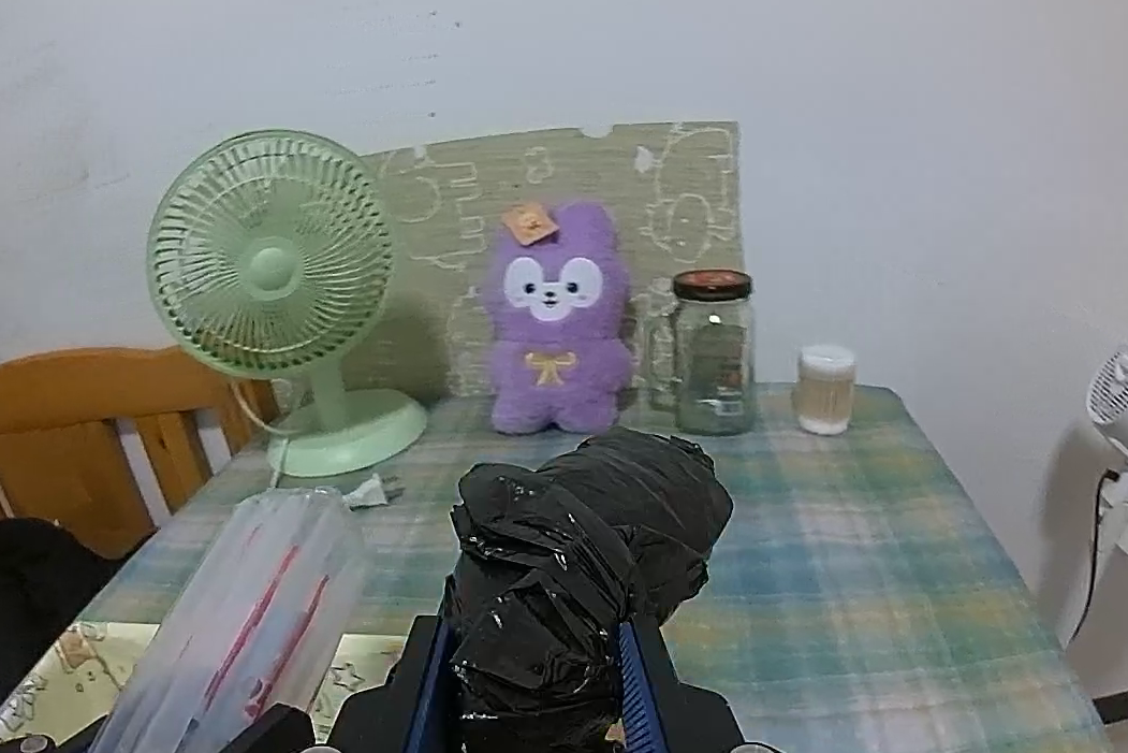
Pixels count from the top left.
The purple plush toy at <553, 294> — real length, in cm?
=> 21.5 cm
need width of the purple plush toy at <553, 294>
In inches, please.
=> 4.8 in
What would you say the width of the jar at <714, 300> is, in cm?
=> 7.1 cm
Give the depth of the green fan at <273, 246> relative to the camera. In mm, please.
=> 471 mm
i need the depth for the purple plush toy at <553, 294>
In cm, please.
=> 59.3 cm
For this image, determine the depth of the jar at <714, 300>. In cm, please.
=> 53.6 cm
